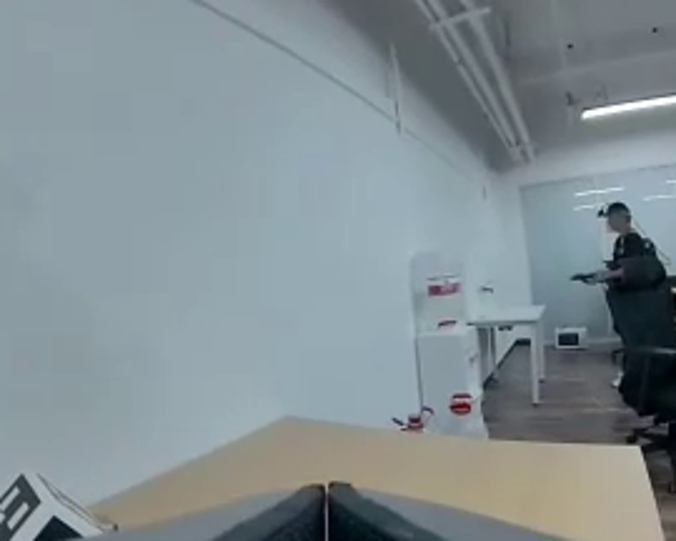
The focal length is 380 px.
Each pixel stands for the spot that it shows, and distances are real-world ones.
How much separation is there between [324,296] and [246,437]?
0.594m

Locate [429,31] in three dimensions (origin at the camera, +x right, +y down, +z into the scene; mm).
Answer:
(822, -2164, 3102)

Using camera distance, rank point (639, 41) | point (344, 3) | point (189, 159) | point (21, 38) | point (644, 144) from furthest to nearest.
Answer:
point (644, 144) → point (639, 41) → point (344, 3) → point (189, 159) → point (21, 38)

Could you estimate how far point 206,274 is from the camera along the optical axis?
98.2 cm

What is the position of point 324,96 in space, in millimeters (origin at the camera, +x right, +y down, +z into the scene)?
(-57, -745, 1554)

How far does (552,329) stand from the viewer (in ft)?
15.022

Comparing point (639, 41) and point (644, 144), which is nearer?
point (639, 41)

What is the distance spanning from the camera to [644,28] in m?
3.028

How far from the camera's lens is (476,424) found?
5.567 ft

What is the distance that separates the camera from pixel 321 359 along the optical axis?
1354 mm

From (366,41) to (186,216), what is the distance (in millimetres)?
1652

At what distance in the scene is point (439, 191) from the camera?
2.680 meters

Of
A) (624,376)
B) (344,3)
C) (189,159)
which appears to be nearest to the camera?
(189,159)

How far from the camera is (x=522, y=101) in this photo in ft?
14.956

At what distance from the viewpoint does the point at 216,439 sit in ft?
3.068

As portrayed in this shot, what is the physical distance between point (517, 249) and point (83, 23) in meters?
5.001

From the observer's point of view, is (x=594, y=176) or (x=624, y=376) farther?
(x=594, y=176)

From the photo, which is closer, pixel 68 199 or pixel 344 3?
pixel 68 199

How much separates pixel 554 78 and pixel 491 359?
3336mm

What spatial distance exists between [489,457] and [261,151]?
109.5 cm

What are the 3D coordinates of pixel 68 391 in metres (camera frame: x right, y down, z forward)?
(-0.547, 0.240, 0.646)

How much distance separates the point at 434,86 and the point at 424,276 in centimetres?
183.0

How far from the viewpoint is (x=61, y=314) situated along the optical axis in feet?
2.167
